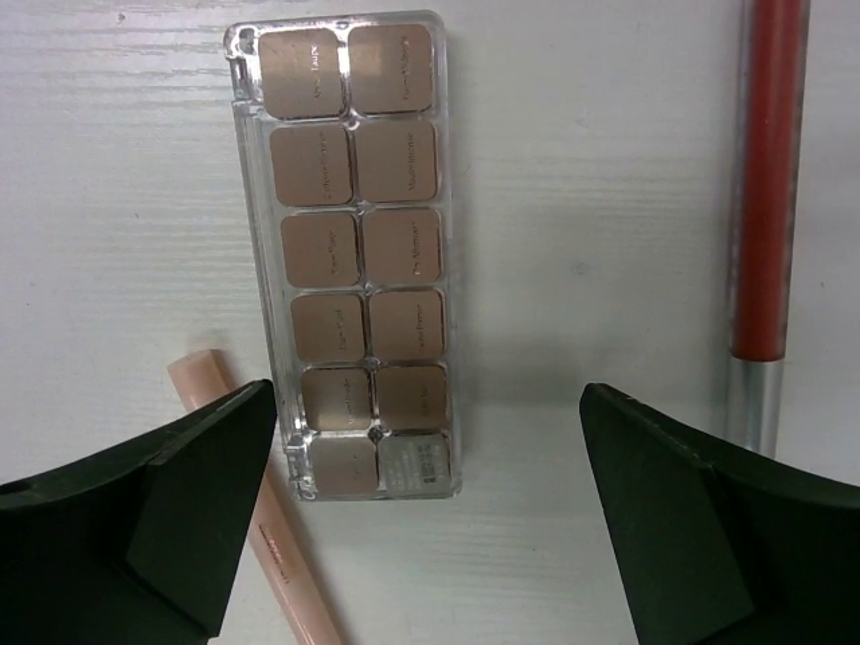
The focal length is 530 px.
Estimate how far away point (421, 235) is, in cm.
13.3
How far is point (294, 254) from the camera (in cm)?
13.6
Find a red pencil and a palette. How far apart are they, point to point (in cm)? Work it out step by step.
Red pencil: pixel (771, 27), depth ≈ 11.8 cm
Palette: pixel (341, 97), depth ≈ 12.4 cm
Gap across the image ≈ 9.9 cm
Depth gap = 12.4 − 11.8 = 0.6 cm
Distance = √(gap across the image² + depth gap²) = √(9.9² + 0.6²) = 9.9 cm
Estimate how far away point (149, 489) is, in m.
0.08
